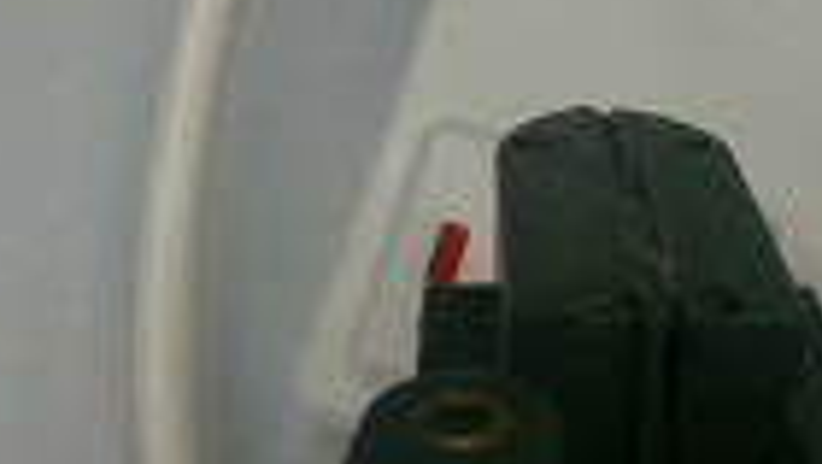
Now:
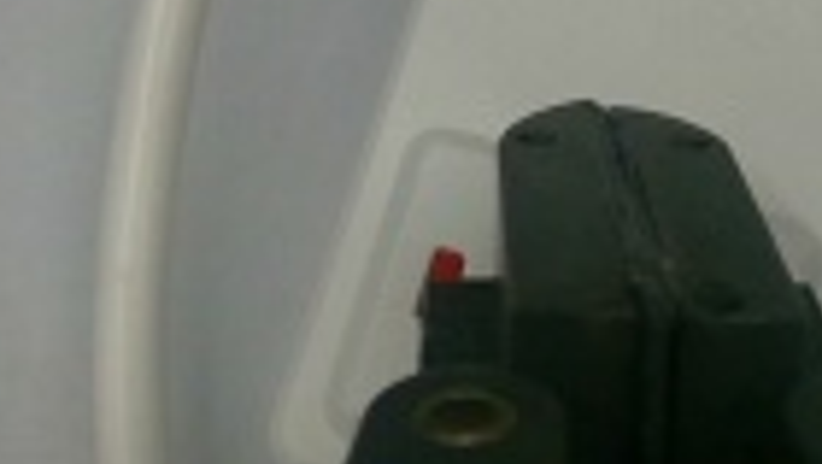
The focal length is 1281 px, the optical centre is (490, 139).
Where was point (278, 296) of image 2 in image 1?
[296, 272]
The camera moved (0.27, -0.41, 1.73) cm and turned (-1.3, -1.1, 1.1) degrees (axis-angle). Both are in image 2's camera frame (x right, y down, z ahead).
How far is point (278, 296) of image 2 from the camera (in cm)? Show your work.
Same point in image 1: (296, 272)
Lens distortion: small
With the camera's turn undone = (296, 272) rotated by (1.3, 1.1, -1.1) degrees = (324, 246)
Parallax in y = 246 - 296 = -50 px
Pixels from centre = 246 - 139 = 107 px
Depth = (focal length × move down - pixels from centre × move ahead) / parallax = (1281 × (-0.41) - 107 × 1.73) / (-50) = (-525.21 - 185.11) / (-50) = -710.32 / (-50) = 14.2 cm
